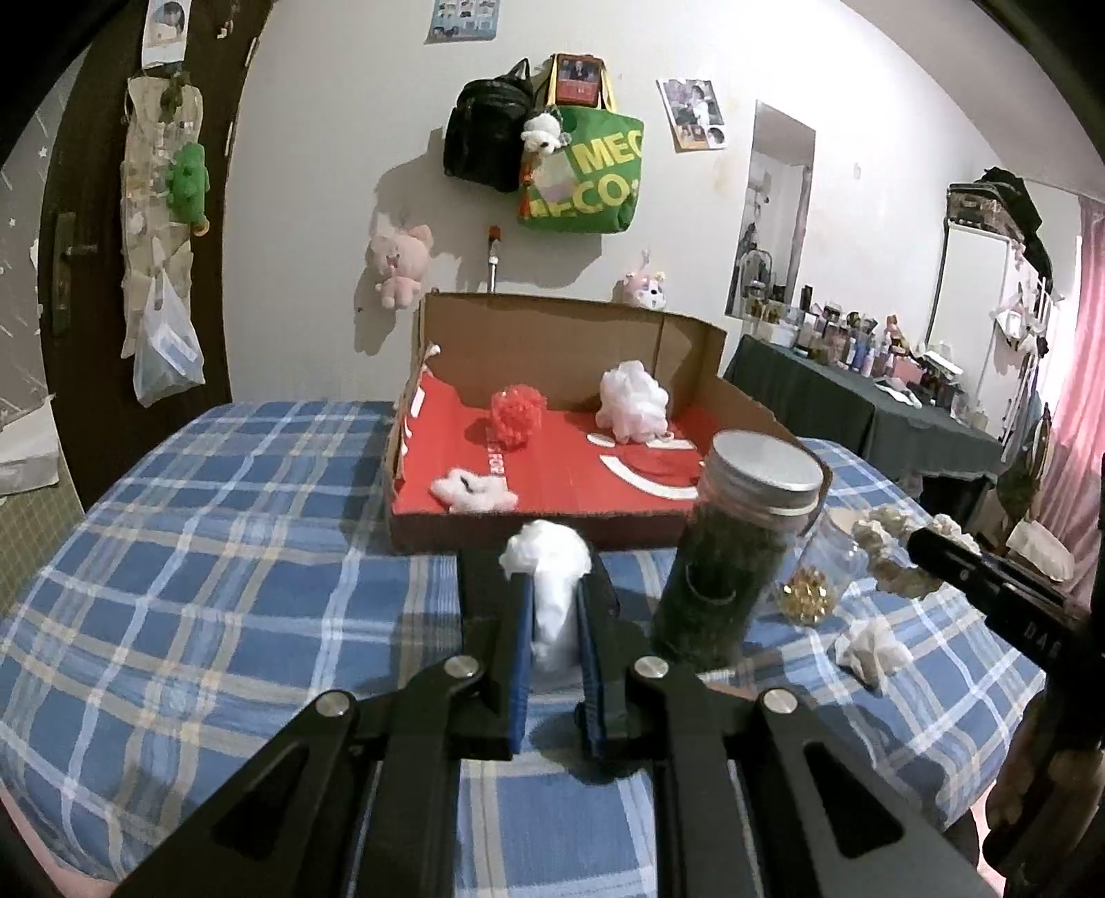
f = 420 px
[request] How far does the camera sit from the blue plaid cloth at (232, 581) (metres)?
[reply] 0.215m.
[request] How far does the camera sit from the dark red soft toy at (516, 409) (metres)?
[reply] 0.401m.
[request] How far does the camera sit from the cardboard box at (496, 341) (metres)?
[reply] 0.462m.
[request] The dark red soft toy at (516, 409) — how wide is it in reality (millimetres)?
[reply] 49mm.
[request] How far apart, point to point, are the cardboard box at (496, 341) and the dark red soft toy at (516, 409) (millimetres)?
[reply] 112mm.
